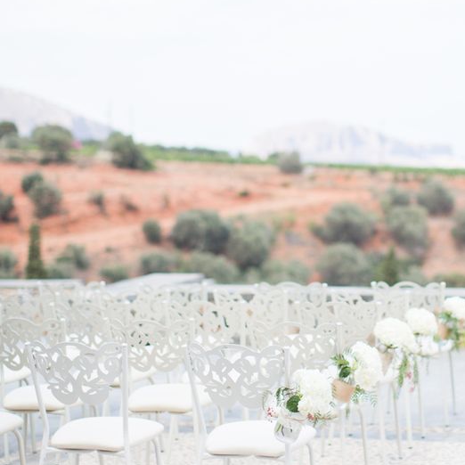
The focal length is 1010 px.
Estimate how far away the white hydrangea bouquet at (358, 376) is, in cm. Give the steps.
Opposite edges: (357, 341), (357, 401)
Real span ≈ 24.0 cm
Apparent span = 401 - 341 = 60 px
Depth = focal length · real span / apparent span = 1010 · 24.0 / 60 = 404.0 cm
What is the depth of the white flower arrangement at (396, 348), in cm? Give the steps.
Opposite edges: (386, 317), (410, 380)
Real span ≈ 32.2 cm
Apparent span = √((410 - 386)² + (380 - 317)²) = 67 px
Depth = focal length · real span / apparent span = 1010 · 32.2 / 67 = 485.4 cm
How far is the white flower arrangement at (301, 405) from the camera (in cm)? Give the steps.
Opposite edges: (297, 370), (297, 438)
Real span ≈ 24.4 cm
Apparent span = 438 - 370 = 68 px
Depth = focal length · real span / apparent span = 1010 · 24.4 / 68 = 362.4 cm
